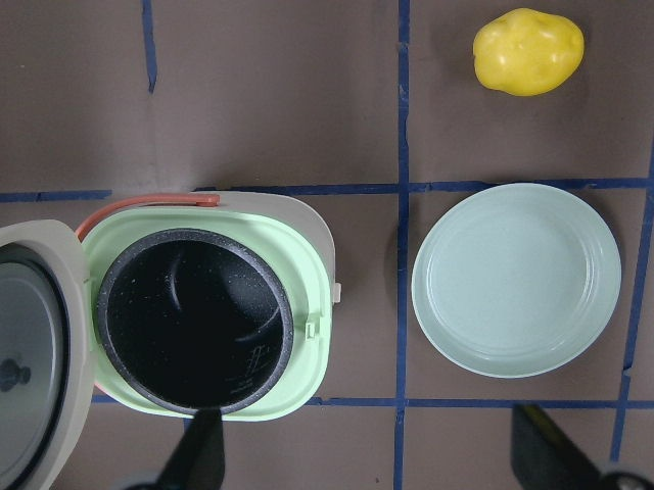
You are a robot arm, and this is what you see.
Question: For this image, determine the depth of the spot at pixel <640, 258>. I need it in m.
Answer: 0.475 meters

Question: what depth is the spot at pixel <139, 221> at
I need it in m.
Answer: 0.319 meters

Question: How far apart are the spot at pixel <436, 214> and the spot at pixel <442, 205> in real space, point to point, in m?
Answer: 0.011 meters

Question: how far away is the spot at pixel <442, 205> from the camera in this shot
I need it in m.
Answer: 0.477 meters

Question: I'd like the distance from the camera to the spot at pixel <436, 214>. I need it in m.
Answer: 0.480 meters

Question: Length of the straight line joining the spot at pixel <139, 221> and the spot at pixel <601, 226>, in m?
Answer: 0.410 meters

